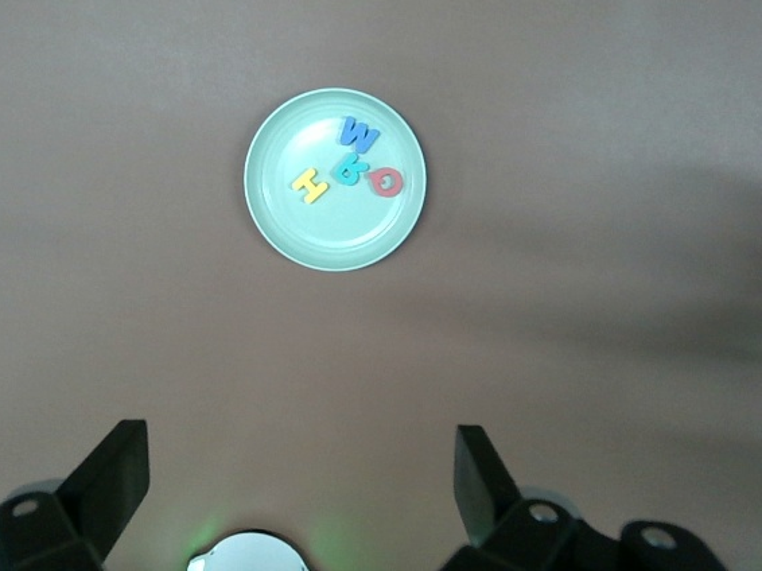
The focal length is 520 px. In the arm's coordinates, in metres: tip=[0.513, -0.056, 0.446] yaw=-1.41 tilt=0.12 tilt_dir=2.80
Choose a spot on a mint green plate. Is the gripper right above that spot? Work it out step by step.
Mint green plate: at (362, 210)
Where the gripper would land: (348, 232)
Offset right in the picture ≈ 0.016 m
Offset up in the picture ≈ 0.024 m
Picture right, in the arm's axes = (cos(yaw), sin(yaw)) = (cos(-1.41), sin(-1.41)) = (0.160, -0.987)
Picture up, in the arm's axes = (-sin(yaw), cos(yaw)) = (0.987, 0.160)
Move = offset right · picture right + offset up · picture up = 0.016 · (0.160, -0.987) + 0.024 · (0.987, 0.160) = (0.026, -0.012) m
New position = tip + move = (0.513, -0.056) + (0.026, -0.012) = (0.539, -0.068) m
Distance to move = √(0.026² + (-0.012)²) = 0.029 m
Lined up (within 0.02 m)? 0.029 ≥ 0.02, so no
